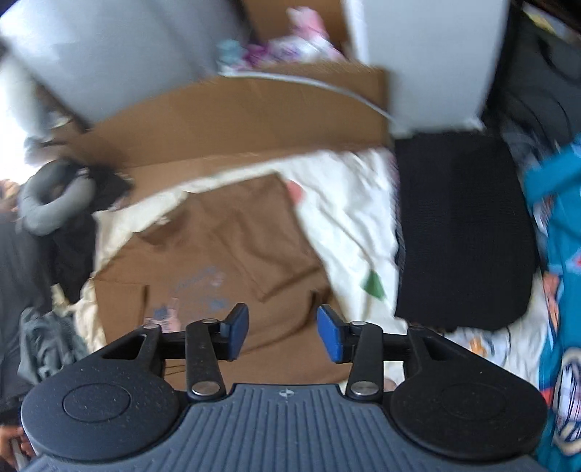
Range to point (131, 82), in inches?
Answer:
18.2 in
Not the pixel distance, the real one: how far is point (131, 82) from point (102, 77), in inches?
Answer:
3.3 in
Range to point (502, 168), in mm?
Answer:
349 mm
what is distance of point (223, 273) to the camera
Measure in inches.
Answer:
20.4 in
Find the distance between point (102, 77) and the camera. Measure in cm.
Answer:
42.8 cm
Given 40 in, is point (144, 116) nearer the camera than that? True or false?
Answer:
true
